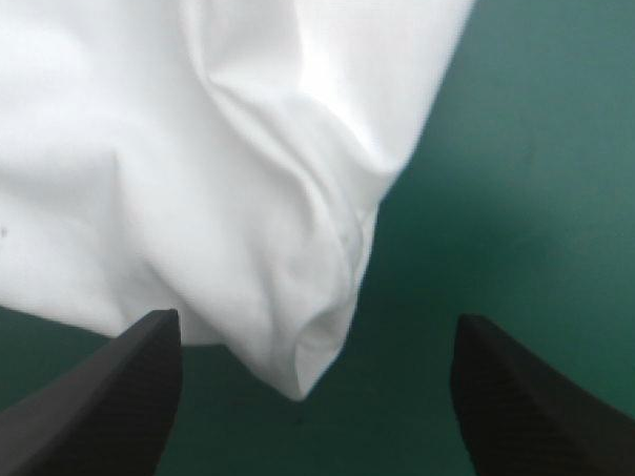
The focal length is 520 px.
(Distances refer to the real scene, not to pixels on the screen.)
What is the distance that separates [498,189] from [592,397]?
0.06 meters

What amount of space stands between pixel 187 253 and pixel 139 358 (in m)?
0.03

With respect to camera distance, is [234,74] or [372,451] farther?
[372,451]

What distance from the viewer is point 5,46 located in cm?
12.9

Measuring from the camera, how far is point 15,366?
168 mm

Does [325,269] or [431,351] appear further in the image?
[431,351]

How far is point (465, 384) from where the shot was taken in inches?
4.52

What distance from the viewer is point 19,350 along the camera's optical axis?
0.17 m

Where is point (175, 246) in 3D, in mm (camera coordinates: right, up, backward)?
(-34, -2, -125)

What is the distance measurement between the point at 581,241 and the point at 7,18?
0.16 metres

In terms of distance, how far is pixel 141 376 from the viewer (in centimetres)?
9.8

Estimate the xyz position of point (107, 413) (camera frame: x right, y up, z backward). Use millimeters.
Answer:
(-33, -28, -85)

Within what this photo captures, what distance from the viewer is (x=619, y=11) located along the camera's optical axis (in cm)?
12.1

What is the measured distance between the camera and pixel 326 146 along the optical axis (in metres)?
0.11

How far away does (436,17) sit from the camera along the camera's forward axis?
11.2 cm

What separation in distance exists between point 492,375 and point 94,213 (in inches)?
4.21

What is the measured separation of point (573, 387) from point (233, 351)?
0.241ft

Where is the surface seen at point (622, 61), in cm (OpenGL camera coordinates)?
(7.3, 4.2, -12.4)

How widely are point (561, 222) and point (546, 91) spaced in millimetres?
34

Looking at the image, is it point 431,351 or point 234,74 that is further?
point 431,351

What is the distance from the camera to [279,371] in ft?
0.41
